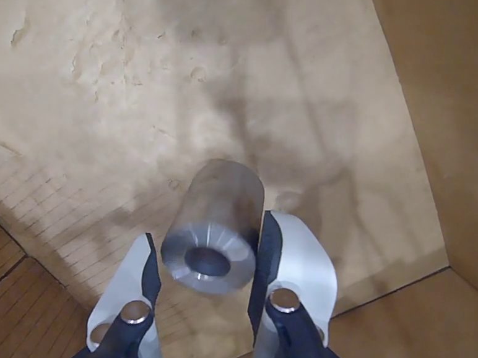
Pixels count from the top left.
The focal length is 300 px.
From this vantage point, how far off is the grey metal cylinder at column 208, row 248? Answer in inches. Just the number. 4.4
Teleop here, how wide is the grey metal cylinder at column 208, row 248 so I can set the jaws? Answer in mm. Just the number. 34
